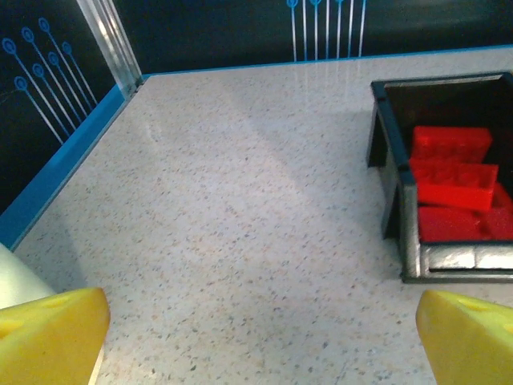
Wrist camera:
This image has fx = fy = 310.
Q: In which lateral direction, left or right, does the black bin seen at <392, 193> sit relative to the gripper?
A: right
Q: If I'm looking through this camera, how far away is the black bin seen at <392, 193>? [inches] Leave out the unit.
A: 9.2
